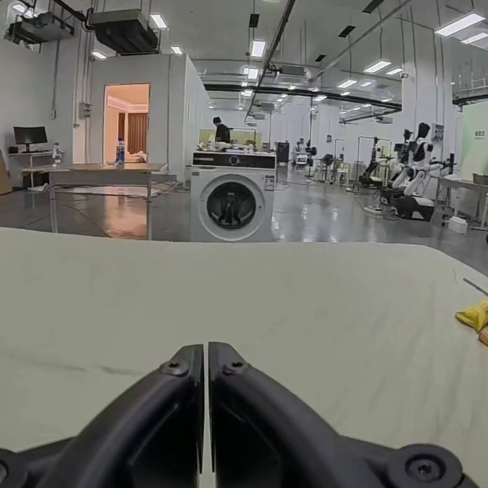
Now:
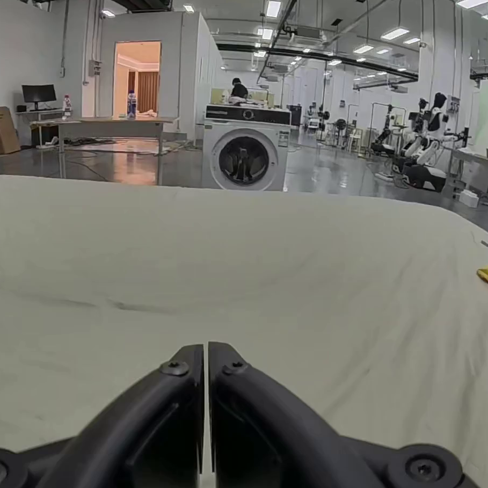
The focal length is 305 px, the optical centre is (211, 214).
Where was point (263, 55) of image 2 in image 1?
[250, 93]
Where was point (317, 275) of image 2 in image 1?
[296, 331]
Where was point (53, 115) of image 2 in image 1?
[45, 158]
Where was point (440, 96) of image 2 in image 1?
[424, 126]
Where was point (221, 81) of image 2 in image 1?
[209, 121]
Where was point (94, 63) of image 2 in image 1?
[84, 105]
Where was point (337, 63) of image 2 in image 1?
[322, 98]
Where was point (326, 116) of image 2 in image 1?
[313, 151]
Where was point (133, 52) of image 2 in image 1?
[123, 94]
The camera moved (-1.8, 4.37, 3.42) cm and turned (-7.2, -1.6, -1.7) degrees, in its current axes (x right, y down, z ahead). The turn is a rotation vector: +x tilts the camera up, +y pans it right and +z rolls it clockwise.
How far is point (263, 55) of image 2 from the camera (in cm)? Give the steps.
Match in image 1: (250, 93)
Lens distortion: too large to triangulate
Estimated depth ≈ 726.2 cm
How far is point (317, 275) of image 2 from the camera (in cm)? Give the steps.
Match in image 1: (296, 331)
Lens distortion: too large to triangulate
Estimated depth ≈ 47.2 cm
